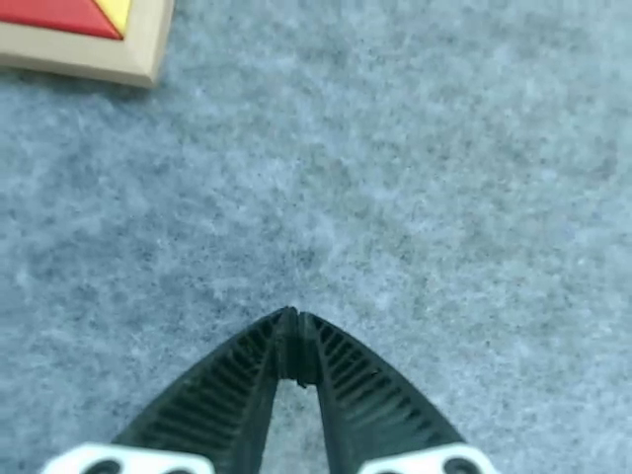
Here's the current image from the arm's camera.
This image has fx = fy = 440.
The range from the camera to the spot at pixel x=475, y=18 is 0.15 meters.
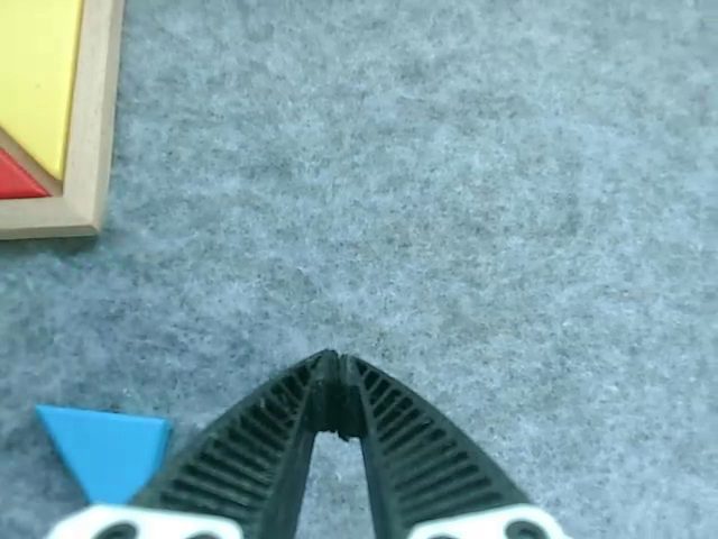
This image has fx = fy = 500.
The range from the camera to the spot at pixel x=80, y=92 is 0.16 meters.
